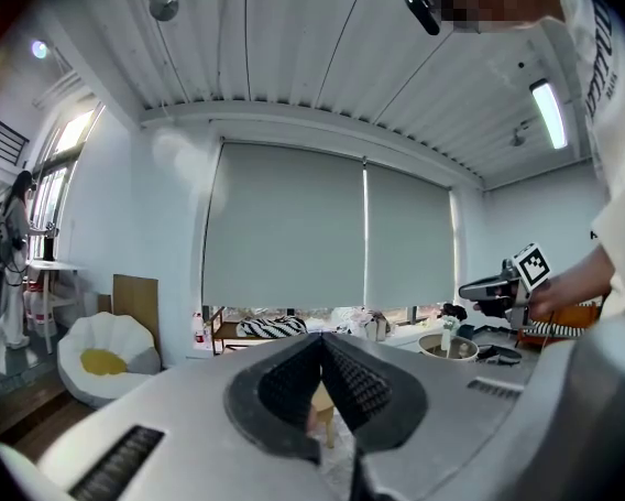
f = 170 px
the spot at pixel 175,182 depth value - 51.7 inches
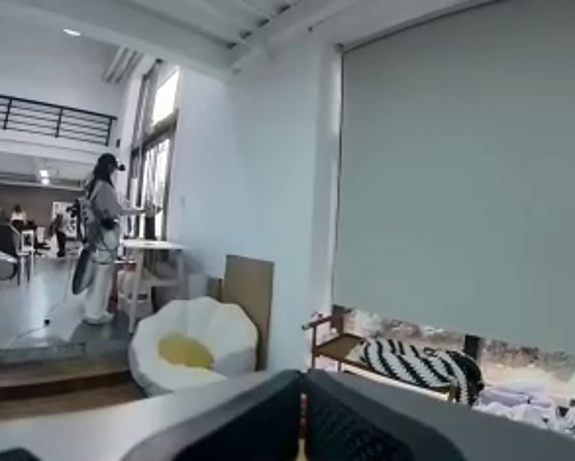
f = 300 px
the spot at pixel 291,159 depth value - 78.5 inches
